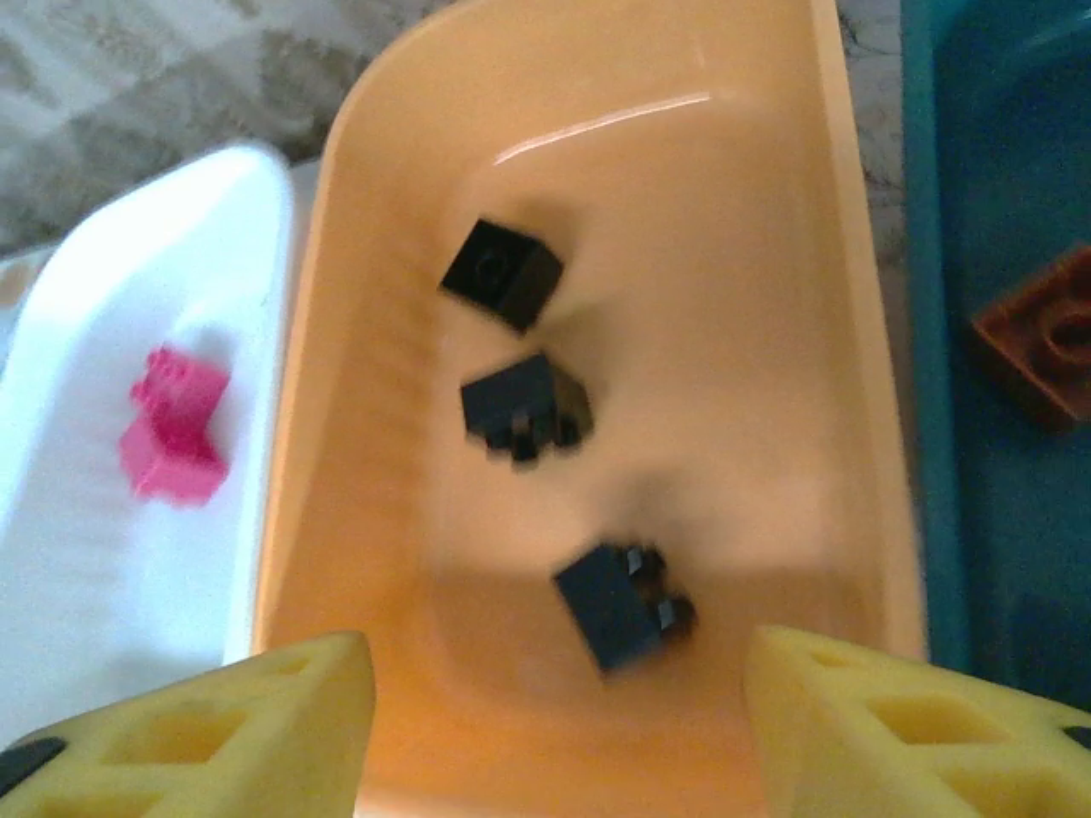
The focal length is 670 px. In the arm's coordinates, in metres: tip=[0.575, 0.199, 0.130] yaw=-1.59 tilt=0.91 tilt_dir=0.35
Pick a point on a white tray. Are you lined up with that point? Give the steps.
White tray: pixel (103, 563)
Going straight down, the gripper lands at: (721, 669)
Error right in the picture ≈ -0.264 m
Error up in the picture ≈ 0.048 m
Picture right, in the arm's axes = (cos(yaw), sin(yaw)) = (cos(-1.59), sin(-1.59)) = (-0.019, -1.000)
Picture up, in the arm's axes = (-sin(yaw), cos(yaw)) = (1.000, -0.019)
Move = error right × picture right + error up × picture up = -0.264 × (-0.019, -1.000) + 0.048 × (1.000, -0.019) = (0.053, 0.263) m
Goal = tip + move = (0.575, 0.199) + (0.053, 0.263) = (0.628, 0.462) m
Distance to move = √(0.053² + 0.263²) = 0.268 m
Lined up (within 0.02 m)? 0.268 ≥ 0.02, so no
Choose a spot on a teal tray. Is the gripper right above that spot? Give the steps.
Teal tray: pixel (955, 171)
Going straight down, the gripper lands at: (721, 669)
Error right in the picture ≈ 0.085 m
Error up in the picture ≈ 0.135 m
Picture right, in the arm's axes = (cos(yaw), sin(yaw)) = (cos(-1.59), sin(-1.59)) = (-0.019, -1.000)
Picture up, in the arm's axes = (-sin(yaw), cos(yaw)) = (1.000, -0.019)
Move = error right × picture right + error up × picture up = 0.085 × (-0.019, -1.000) + 0.135 × (1.000, -0.019) = (0.133, -0.088) m
Goal = tip + move = (0.575, 0.199) + (0.133, -0.088) = (0.708, 0.111) m
Distance to move = √(0.133² + (-0.088)²) = 0.159 m
Lined up (within 0.02 m)? 0.159 ≥ 0.02, so no
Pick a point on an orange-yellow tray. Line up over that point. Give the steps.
Orange-yellow tray: pixel (716, 256)
Going straight down, the gripper lands at: (721, 669)
Error right in the picture ≈ 0.014 m
Error up in the picture ≈ 0.128 m
Picture right, in the arm's axes = (cos(yaw), sin(yaw)) = (cos(-1.59), sin(-1.59)) = (-0.019, -1.000)
Picture up, in the arm's axes = (-sin(yaw), cos(yaw)) = (1.000, -0.019)
Move = error right × picture right + error up × picture up = 0.014 × (-0.019, -1.000) + 0.128 × (1.000, -0.019) = (0.128, -0.016) m
Goal = tip + move = (0.575, 0.199) + (0.128, -0.016) = (0.703, 0.183) m
Distance to move = √(0.128² + (-0.016)²) = 0.129 m
Lined up before the move (within 0.02 m)? 0.129 ≥ 0.02, so no
